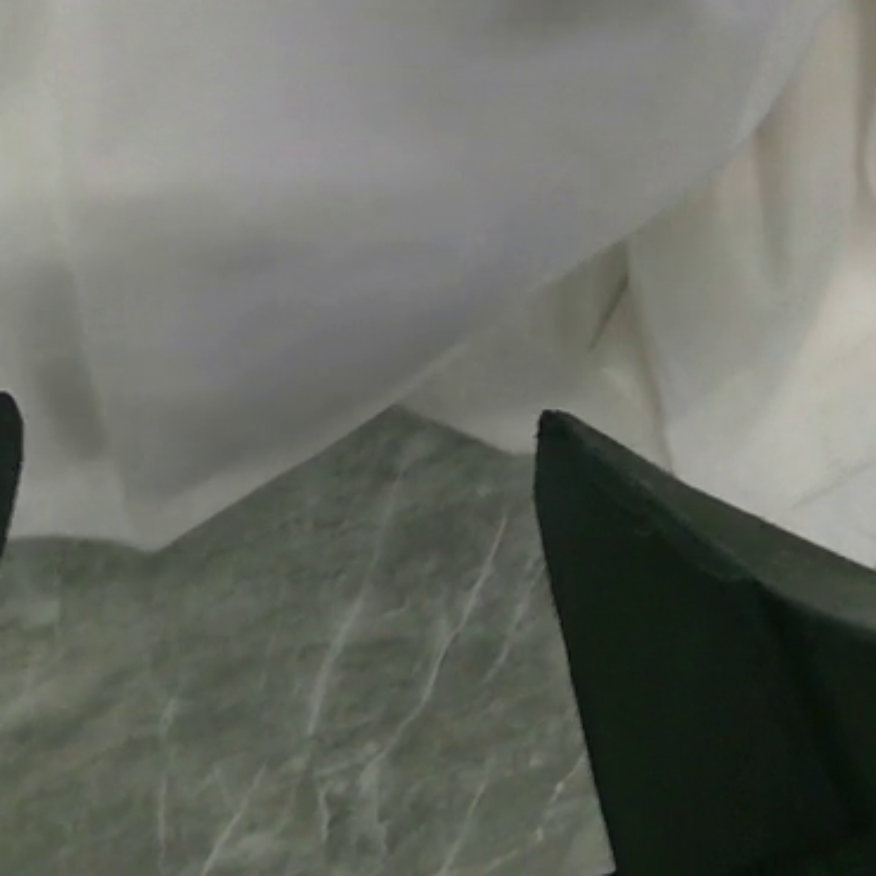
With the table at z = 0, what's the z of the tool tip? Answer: 1.8 inches
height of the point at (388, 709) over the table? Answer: 0.0 inches
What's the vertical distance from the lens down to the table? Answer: 7.1 inches
